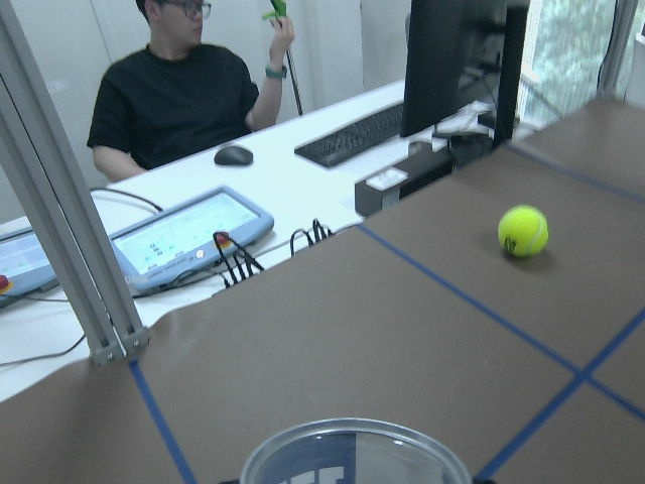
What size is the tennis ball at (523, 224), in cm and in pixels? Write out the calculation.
Actual size ≈ 7.4 cm
Opposite edges: (523, 205), (523, 256)
Size in the image = 256 - 205 = 51 px
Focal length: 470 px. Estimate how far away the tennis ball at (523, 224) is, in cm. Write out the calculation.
Distance = focal length * actual size / size in the image = 470 * 7.4 / 51 = 68.2 cm
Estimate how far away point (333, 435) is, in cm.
23.0
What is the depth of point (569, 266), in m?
0.644
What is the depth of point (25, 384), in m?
0.697
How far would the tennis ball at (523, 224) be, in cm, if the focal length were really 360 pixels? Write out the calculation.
Distance = focal length * actual size / size in the image = 360 * 7.4 / 51 = 52.2 cm
